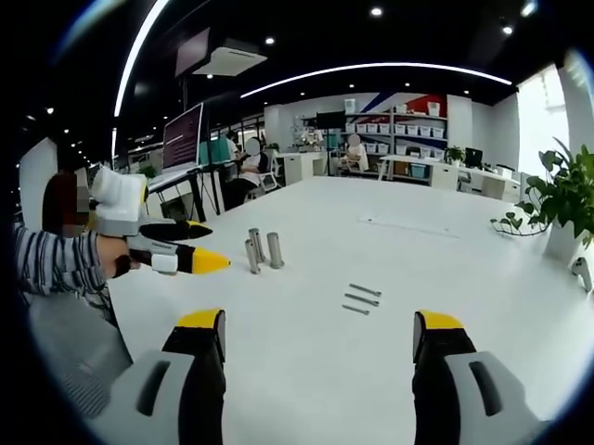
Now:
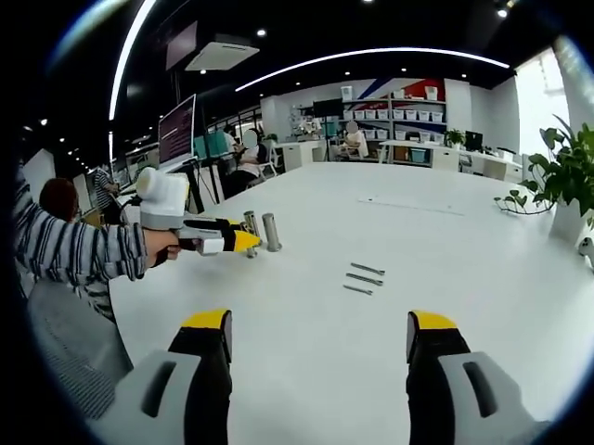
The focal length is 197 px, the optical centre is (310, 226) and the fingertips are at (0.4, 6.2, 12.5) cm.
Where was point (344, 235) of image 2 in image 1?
[344, 255]
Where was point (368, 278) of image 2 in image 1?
[365, 299]
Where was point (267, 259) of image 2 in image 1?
[270, 275]
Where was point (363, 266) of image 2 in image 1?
[361, 287]
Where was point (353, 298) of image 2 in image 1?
[350, 317]
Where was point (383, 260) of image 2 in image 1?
[381, 280]
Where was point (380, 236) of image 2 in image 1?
[378, 258]
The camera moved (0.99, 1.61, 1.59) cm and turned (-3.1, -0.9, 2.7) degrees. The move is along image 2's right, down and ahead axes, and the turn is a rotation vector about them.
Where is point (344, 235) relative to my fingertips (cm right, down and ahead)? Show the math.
In image 1: (344, 255)
Lens distortion: small
Corrected for the turn = (344, 255) rotated by (3.1, 0.9, -2.7) degrees = (348, 243)
Disparity in y = 243 − 235 = 8 px, too small to triangulate
Depth by eye ≈ 36.4 cm
Right of the camera ≈ 6.5 cm
Down from the camera ≈ 1.5 cm
Offset = (right, down, depth) − fingertips = (6.5, 1.5, 36.4) − (0.4, 6.2, 12.5) = (6.1, -4.7, 23.9) cm
Would the fingertips close on that exact spot? no
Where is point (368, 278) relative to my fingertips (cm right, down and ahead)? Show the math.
In image 1: (365, 299)
Lens distortion: small
Corrected for the turn = (365, 299) rotated by (3.1, 0.9, -2.7) degrees = (370, 285)
Disparity in y = 285 − 278 = 7 px, too small to triangulate
Depth by eye ≈ 25.0 cm
Right of the camera ≈ 7.7 cm
Down from the camera ≈ 6.9 cm
Offset = (right, down, depth) − fingertips = (7.7, 6.9, 25.0) − (0.4, 6.2, 12.5) = (7.3, 0.7, 12.5) cm
Would the fingertips close on that exact spot? no
